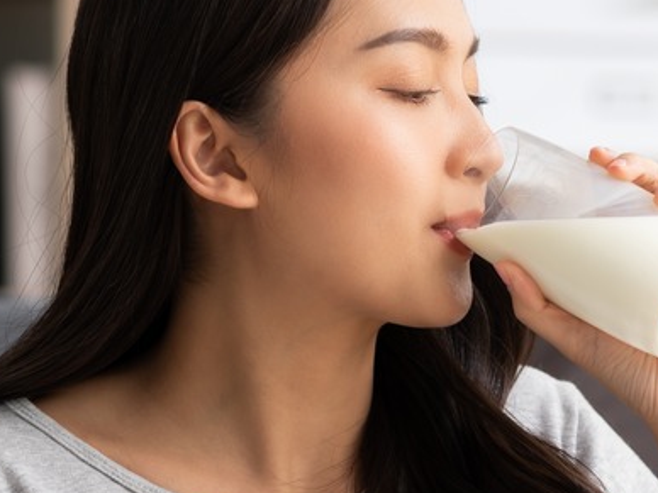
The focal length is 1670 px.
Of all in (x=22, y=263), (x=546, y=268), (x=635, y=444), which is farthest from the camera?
(x=22, y=263)

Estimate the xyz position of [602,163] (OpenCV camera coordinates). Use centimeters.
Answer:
(19, -6, 118)

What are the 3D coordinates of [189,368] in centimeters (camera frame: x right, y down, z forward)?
(-11, 10, 131)

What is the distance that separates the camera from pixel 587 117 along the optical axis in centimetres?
288

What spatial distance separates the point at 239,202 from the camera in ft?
4.02

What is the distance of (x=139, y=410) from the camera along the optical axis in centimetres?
130

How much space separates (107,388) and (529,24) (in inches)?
78.6

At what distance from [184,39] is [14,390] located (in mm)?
307

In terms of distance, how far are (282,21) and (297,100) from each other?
6 cm

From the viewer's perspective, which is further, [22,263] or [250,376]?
[22,263]

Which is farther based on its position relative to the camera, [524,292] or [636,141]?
[636,141]

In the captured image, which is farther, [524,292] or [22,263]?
[22,263]

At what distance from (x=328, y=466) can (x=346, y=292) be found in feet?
0.63

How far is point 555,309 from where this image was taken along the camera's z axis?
1221mm

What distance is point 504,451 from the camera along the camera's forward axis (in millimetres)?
1372

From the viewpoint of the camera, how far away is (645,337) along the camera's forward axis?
113 cm

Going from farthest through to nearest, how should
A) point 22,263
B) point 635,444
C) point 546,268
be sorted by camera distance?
point 22,263, point 635,444, point 546,268

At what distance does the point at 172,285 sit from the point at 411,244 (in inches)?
8.8

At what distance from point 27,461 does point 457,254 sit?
0.35 m

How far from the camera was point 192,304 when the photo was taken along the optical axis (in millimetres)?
1312

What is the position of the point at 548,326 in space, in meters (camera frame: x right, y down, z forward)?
(0.16, 0.06, 1.22)

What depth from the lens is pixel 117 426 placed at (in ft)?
4.24

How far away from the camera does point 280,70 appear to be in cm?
120
